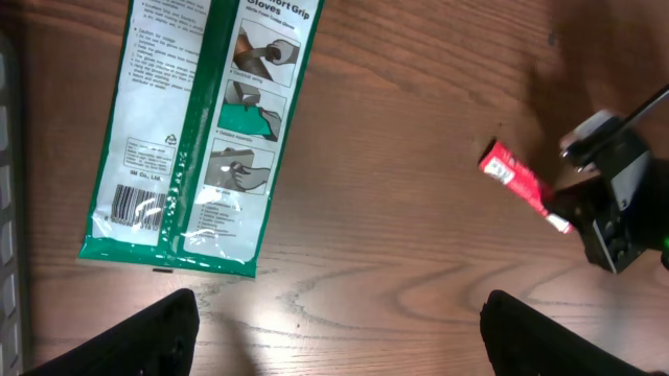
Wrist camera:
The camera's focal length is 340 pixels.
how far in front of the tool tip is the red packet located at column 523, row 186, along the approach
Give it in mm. 276
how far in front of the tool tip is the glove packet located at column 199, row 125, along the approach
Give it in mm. 189
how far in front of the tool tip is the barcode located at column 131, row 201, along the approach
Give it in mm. 161
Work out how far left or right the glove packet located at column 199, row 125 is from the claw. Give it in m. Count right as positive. -0.108
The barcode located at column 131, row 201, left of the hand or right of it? left
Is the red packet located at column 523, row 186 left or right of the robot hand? right
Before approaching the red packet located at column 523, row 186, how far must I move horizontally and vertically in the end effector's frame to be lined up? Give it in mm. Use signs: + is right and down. (211, 94)
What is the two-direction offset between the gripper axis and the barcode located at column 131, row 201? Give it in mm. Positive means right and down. (-160, 52)
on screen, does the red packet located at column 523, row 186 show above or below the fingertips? above
